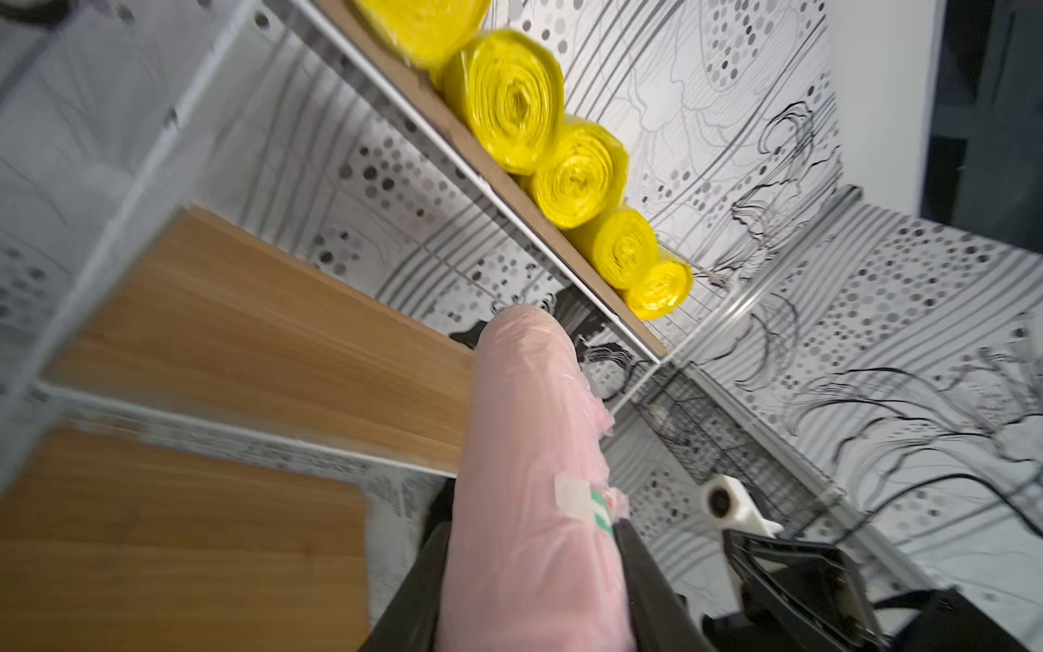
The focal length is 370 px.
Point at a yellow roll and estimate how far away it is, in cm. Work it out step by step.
Pixel: (501, 77)
Edge pixels: (467, 45), (554, 142)
Size in the image = sqrt((554 - 467)^2 + (142 - 45)^2) = 130 px
Actual size ≈ 5.4 cm
Distance = focal length * actual size / size in the image = 370 * 5.4 / 130 = 15.4 cm
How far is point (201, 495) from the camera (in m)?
0.354
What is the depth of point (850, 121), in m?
0.714
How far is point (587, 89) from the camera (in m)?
0.478
